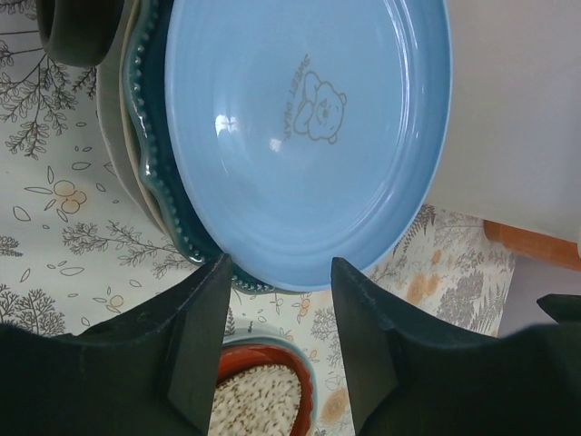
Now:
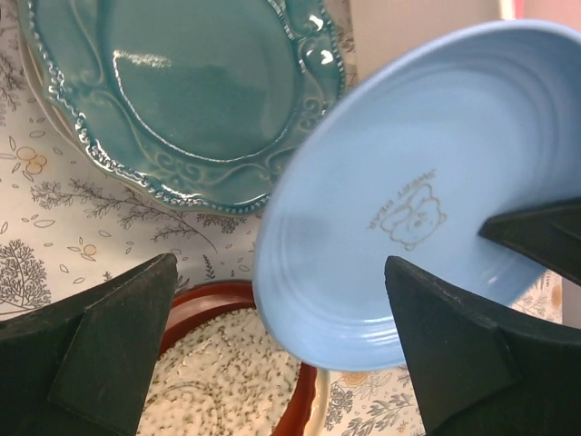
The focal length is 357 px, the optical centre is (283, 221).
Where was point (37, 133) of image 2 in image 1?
[81, 164]
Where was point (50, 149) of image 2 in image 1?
[92, 185]
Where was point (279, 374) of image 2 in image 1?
[275, 425]
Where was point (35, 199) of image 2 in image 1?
[67, 242]
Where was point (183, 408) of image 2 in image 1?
out of view
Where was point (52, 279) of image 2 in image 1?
hidden
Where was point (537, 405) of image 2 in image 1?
on the gripper
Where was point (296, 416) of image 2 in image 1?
out of view
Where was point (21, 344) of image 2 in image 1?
on the gripper
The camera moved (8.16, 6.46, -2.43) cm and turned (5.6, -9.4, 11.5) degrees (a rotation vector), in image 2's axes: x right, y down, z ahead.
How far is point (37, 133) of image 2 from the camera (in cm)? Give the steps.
Match in image 1: (81, 164)
Lens distortion: small
Corrected for the turn = (81, 164) rotated by (-5.6, 9.4, -11.5) degrees = (150, 234)
Parallax in x = 150 − 37 = 113 px
Pixels from centre = 150 − 283 = -133 px
Depth = (focal length × move right − pixels from centre × move ahead) / parallax = (357 × 8.16 − (-133) × (-2.43)) / 113 = (2913.12 − 323.19) / 113 = 2589.93 / 113 = 22.9 cm
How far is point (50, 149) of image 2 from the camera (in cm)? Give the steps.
Match in image 1: (92, 185)
Lens distortion: small
Corrected for the turn = (92, 185) rotated by (-5.6, 9.4, -11.5) degrees = (162, 252)
Parallax in x = 162 − 50 = 112 px
Pixels from centre = 162 − 283 = -121 px
Depth = (focal length × move right − pixels from centre × move ahead) / parallax = (357 × 8.16 − (-121) × (-2.43)) / 112 = (2913.12 − 294.03) / 112 = 2619.09 / 112 = 23.4 cm
